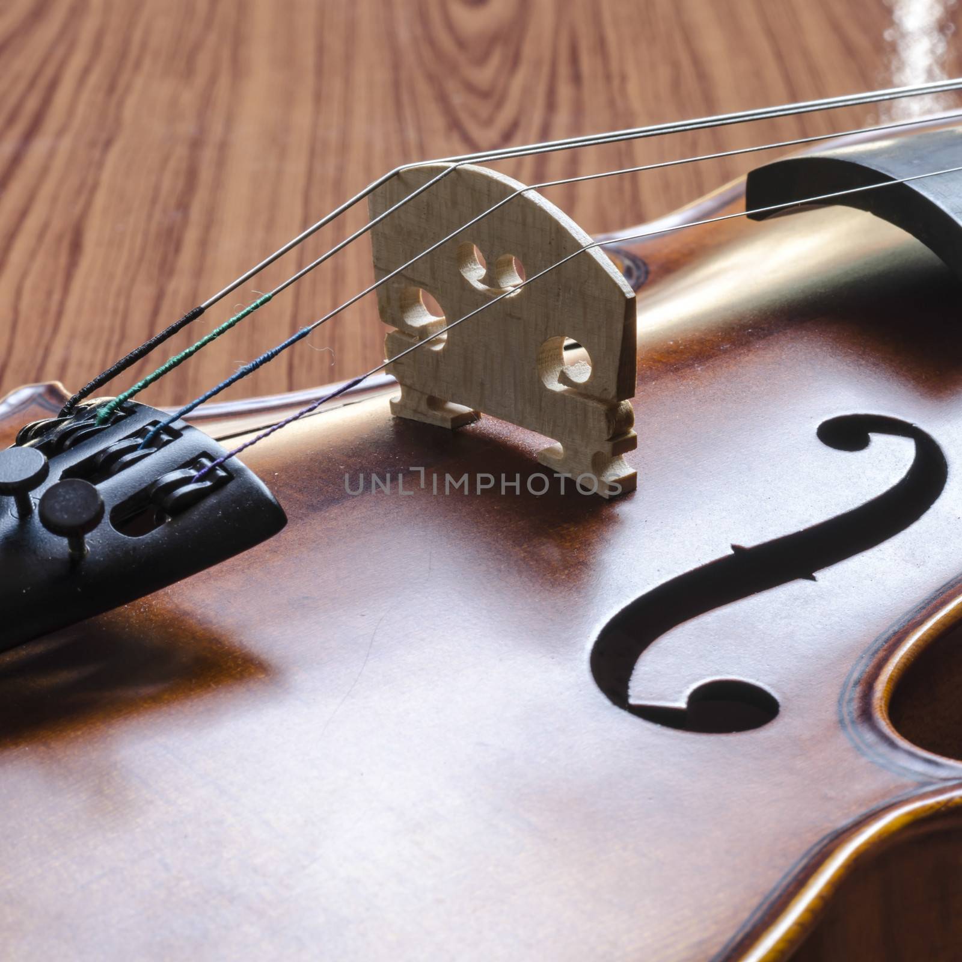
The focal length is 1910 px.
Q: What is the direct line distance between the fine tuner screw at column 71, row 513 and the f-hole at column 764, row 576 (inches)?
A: 3.4 inches.
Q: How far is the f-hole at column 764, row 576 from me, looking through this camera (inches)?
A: 9.4 inches.
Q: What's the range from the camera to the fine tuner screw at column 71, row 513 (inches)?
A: 8.2 inches.
